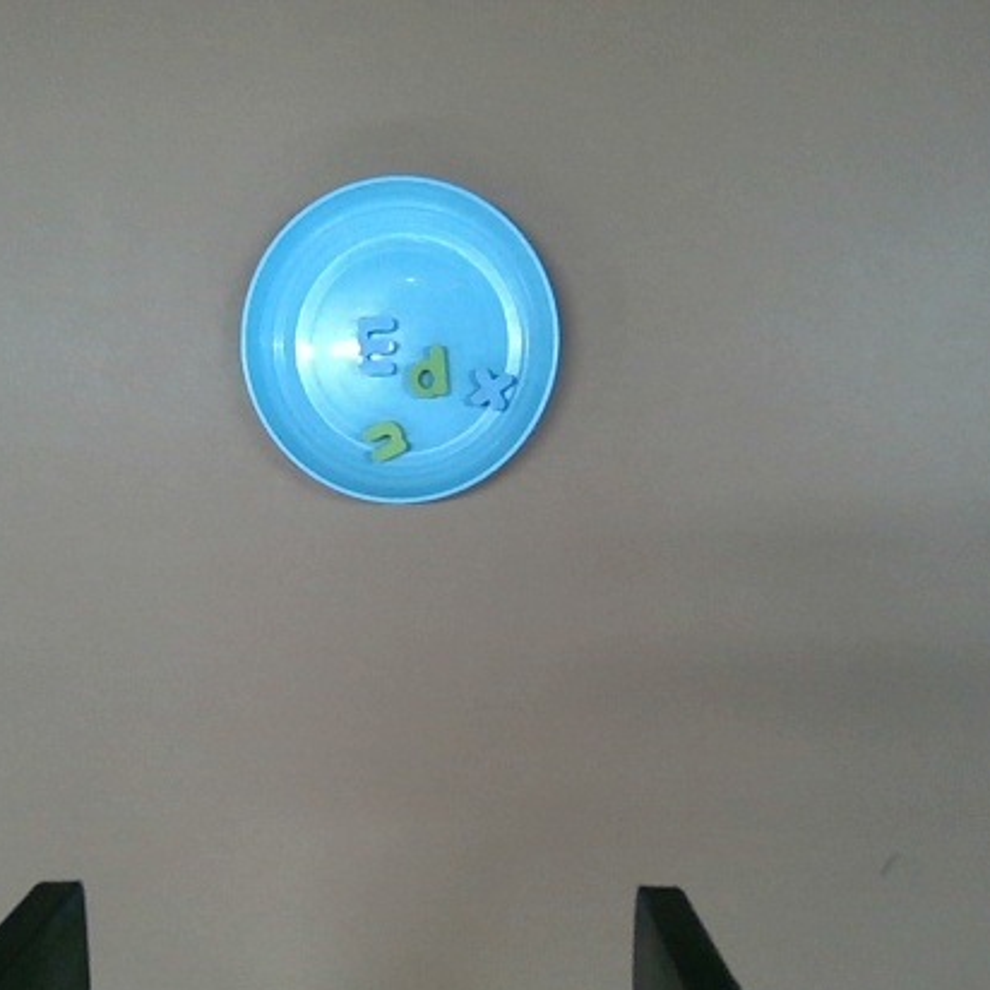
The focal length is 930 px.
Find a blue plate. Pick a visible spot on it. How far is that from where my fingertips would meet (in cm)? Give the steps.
Where the fingertips would meet: pixel (360, 939), depth ≈ 16.4 cm
Blue plate: pixel (402, 325), depth ≈ 59.5 cm
Ahead = object depth - fingertip depth = 59.5 - 16.4 = 43.1 cm
Right of the fingertips ≈ 0.0 cm
Down from the fingertips ≈ -22.9 cm
Straight-line distance = √(ahead² + right² + down²) = √(43.1² + 0.0² + (-22.9)²) = 48.8 cm
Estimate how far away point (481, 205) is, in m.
0.56
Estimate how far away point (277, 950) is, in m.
0.69
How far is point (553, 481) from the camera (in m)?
0.61
